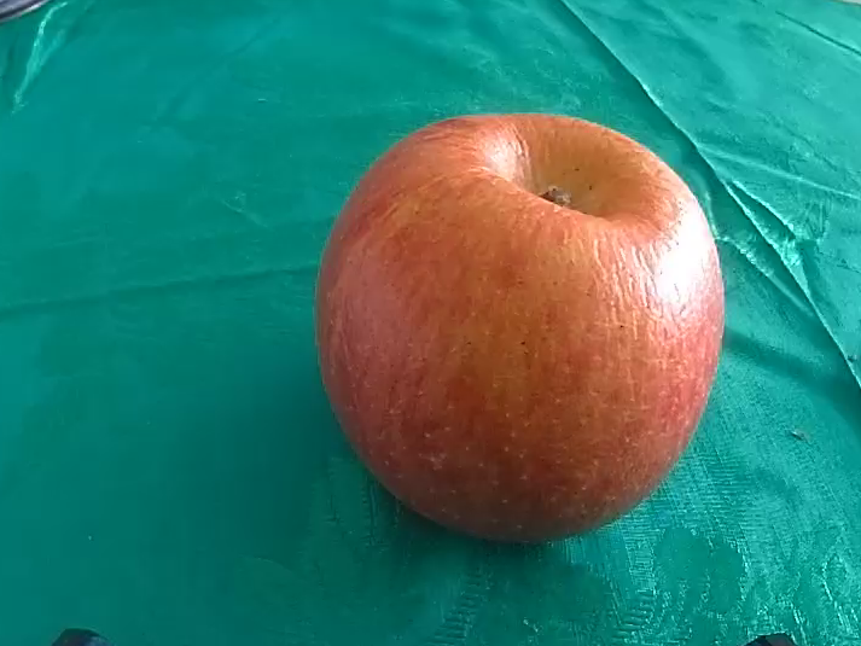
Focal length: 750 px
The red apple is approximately 5.8 centimetres in width.
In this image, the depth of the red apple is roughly 8.8 centimetres.
